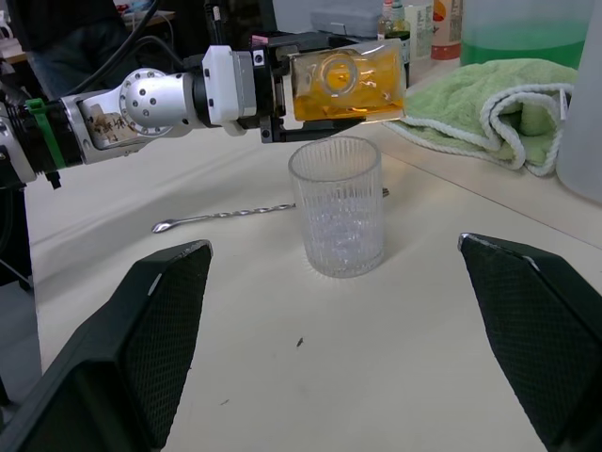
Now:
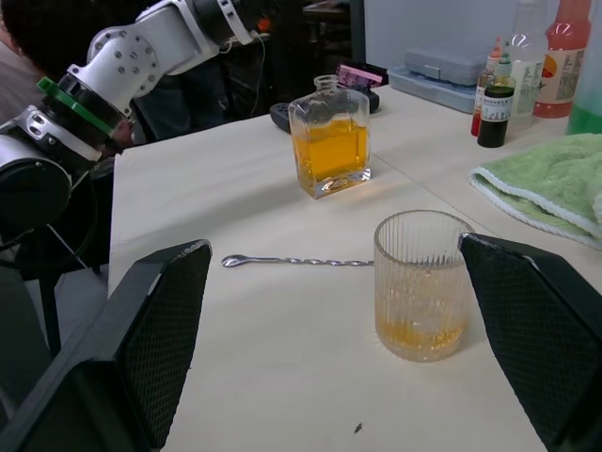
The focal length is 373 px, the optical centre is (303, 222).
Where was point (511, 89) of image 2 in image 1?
[407, 33]
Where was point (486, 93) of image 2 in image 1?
[386, 39]
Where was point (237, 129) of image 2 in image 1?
hidden
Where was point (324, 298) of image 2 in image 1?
[256, 242]
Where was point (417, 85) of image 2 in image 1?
hidden
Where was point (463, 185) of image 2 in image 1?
[376, 126]
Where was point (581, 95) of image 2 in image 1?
[467, 32]
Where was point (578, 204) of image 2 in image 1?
[472, 124]
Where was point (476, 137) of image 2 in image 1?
hidden
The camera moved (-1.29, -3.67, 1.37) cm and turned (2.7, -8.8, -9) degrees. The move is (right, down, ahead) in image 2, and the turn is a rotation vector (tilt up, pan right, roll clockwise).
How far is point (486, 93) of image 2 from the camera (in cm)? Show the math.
In image 1: (386, 39)
Lens distortion: small
With the camera's turn undone = (386, 39) rotated by (-2.7, 8.8, 9) degrees = (474, 71)
Disparity in y = 71 - 93 = -22 px
Pixels from centre = 71 - 222 = -151 px
Depth = (focal length * move down - pixels from centre * move ahead) / disparity = (373 * (-3.67) - (-151) * 1.37) / (-22) = (-1368.91 - (-206.87)) / (-22) = -1162.04 / (-22) = 52.8 cm
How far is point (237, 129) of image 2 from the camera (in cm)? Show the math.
In image 1: hidden, so can't triangulate
Depth by eye ~ 70.6 cm
